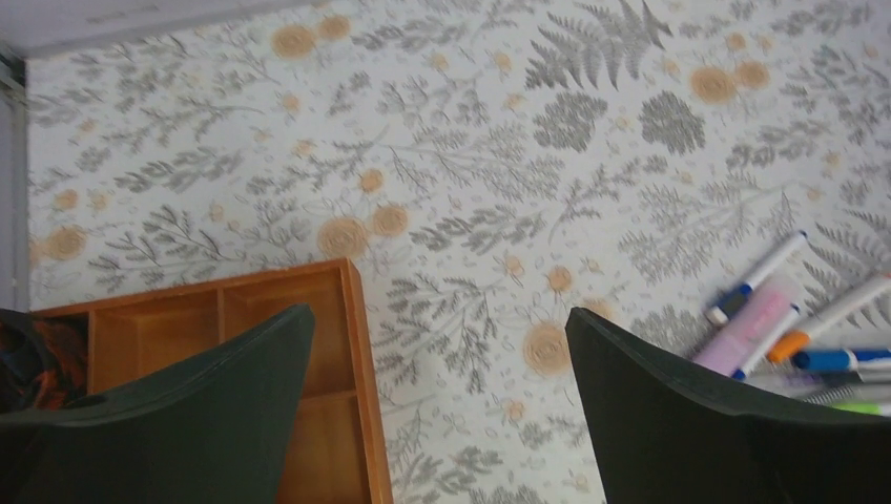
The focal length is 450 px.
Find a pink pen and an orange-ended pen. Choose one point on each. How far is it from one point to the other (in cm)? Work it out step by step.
Pink pen: at (728, 349), depth ≈ 32.4 cm
Orange-ended pen: at (858, 296), depth ≈ 35.1 cm
Difference in the image plane ≈ 12.5 cm
Depth difference = 35.1 - 32.4 = 2.7 cm
Total distance = √(difference in the image plane² + depth difference²) = √(12.5² + 2.7²) = 12.8 cm
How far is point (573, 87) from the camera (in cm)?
40.6
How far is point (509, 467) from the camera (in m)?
0.316
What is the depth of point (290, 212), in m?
0.369
